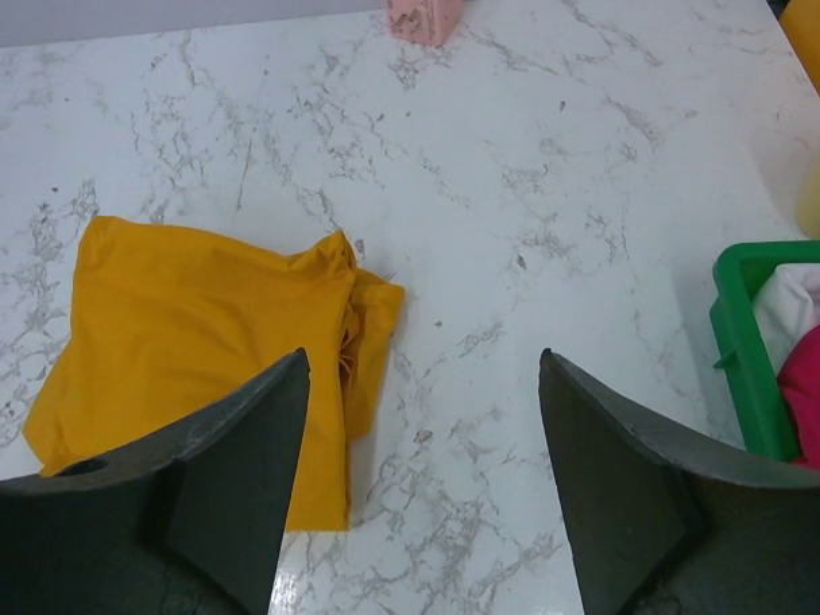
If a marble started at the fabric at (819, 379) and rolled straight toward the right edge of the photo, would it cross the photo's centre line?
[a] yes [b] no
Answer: b
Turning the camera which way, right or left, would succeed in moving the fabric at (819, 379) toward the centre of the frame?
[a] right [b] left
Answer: a
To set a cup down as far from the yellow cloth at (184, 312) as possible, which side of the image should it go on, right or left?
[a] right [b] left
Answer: a
